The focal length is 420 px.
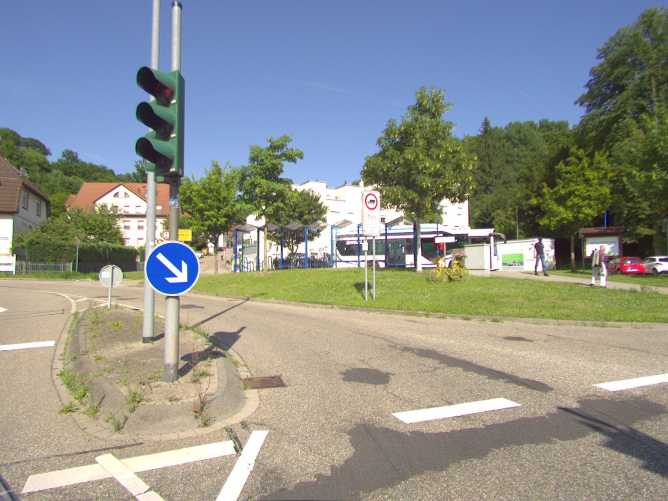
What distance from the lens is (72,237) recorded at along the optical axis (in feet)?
108

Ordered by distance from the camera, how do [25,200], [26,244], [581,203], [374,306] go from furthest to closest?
[25,200] > [26,244] > [581,203] > [374,306]

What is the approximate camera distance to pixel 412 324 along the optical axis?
10659 mm

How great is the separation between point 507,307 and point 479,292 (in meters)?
2.21

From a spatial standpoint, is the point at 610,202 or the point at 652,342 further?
the point at 610,202

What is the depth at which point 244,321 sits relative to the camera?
10765mm

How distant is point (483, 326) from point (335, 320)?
3587 mm

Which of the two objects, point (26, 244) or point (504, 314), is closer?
point (504, 314)

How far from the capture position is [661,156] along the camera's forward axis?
19876 mm

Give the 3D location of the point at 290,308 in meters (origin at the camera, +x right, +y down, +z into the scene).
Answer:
(-1.53, 1.95, 14.41)

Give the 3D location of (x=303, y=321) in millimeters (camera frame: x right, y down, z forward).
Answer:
(-817, 1798, 10857)

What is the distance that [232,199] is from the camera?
2435 cm

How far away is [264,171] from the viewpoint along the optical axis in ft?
70.3

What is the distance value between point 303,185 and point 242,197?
112 ft

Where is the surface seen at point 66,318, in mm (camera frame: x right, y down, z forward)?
(-7083, 1751, 10513)

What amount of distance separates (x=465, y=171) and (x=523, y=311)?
27.0ft

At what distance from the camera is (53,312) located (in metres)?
11.7

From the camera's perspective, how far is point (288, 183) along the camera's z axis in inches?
897

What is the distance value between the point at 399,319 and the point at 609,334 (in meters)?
4.64

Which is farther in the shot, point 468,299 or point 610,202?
point 610,202

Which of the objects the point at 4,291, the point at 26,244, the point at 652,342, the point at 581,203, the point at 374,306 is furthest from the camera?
the point at 26,244

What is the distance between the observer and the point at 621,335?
30.1 ft

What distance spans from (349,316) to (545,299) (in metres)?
6.22
